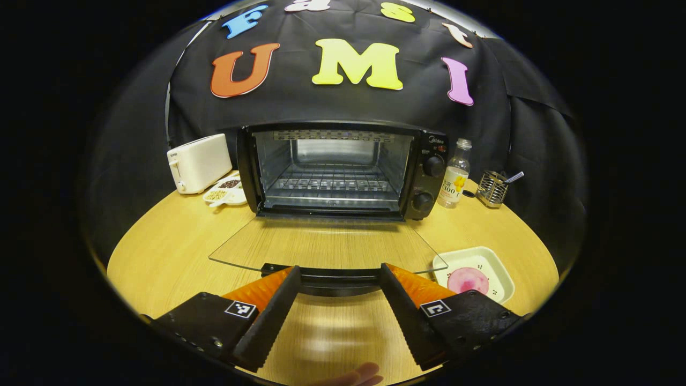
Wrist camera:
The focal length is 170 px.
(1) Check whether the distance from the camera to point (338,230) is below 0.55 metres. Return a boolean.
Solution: True
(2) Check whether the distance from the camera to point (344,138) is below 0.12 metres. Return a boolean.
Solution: False
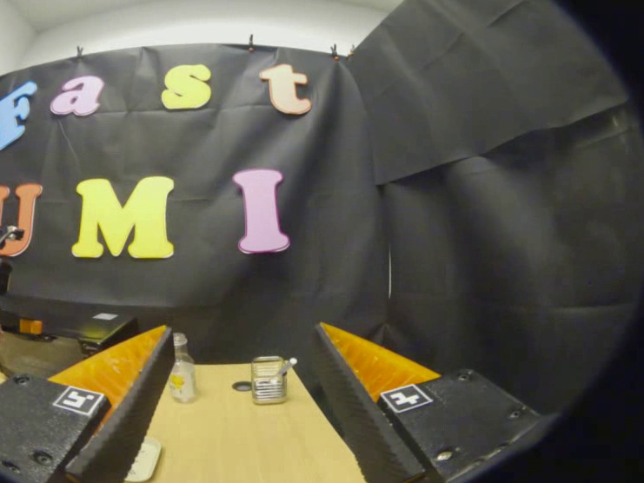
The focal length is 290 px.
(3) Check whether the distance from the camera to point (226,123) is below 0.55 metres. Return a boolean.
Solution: False
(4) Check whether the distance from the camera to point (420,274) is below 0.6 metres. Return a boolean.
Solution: False
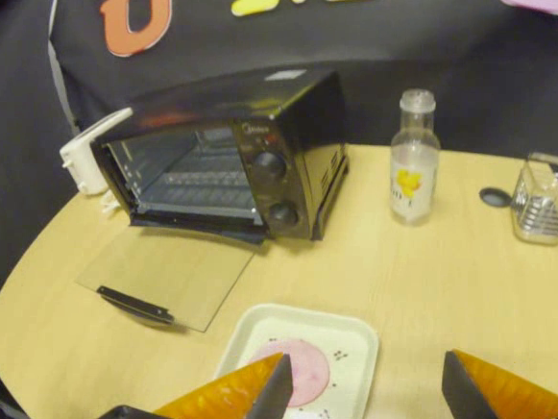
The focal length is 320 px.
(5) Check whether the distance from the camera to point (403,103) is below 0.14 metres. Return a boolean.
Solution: False
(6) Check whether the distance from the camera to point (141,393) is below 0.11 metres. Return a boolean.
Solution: False
